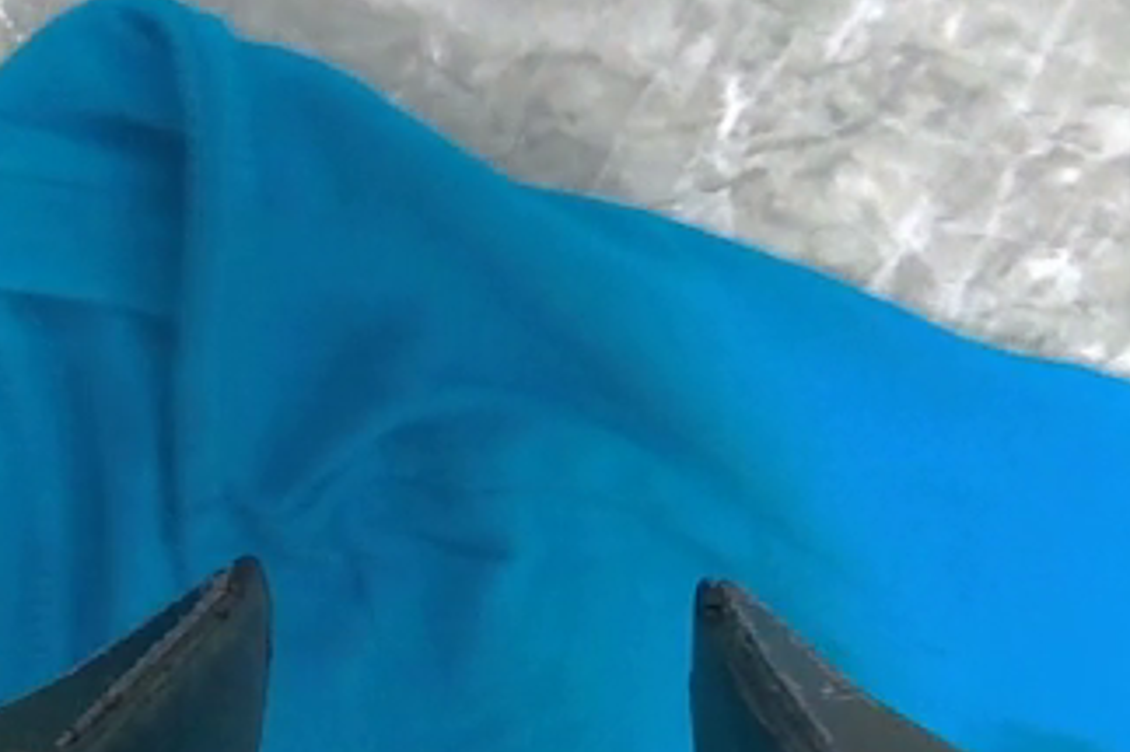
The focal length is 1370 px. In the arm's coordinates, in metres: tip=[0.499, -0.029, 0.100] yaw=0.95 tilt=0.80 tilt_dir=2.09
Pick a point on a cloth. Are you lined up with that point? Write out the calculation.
Cloth: at (204, 309)
Going straight down, the gripper lands at: (290, 460)
Offset right in the picture: about -0.014 m
Offset up in the picture: about 0.027 m
Picture right, in the arm's axes = (cos(yaw), sin(yaw)) = (cos(0.95), sin(0.95)) = (0.582, 0.813)
Picture up, in the arm's axes = (-sin(yaw), cos(yaw)) = (-0.813, 0.582)
Move = offset right * picture right + offset up * picture up = -0.014 * (0.582, 0.813) + 0.027 * (-0.813, 0.582) = (-0.030, 0.004) m
Target = tip + move = (0.499, -0.029) + (-0.030, 0.004) = (0.469, -0.025) m
Distance to move = sqrt((-0.030)^2 + 0.004^2) = 0.030 m
Lined up (within 0.02 m)? 0.030 >= 0.02, so no
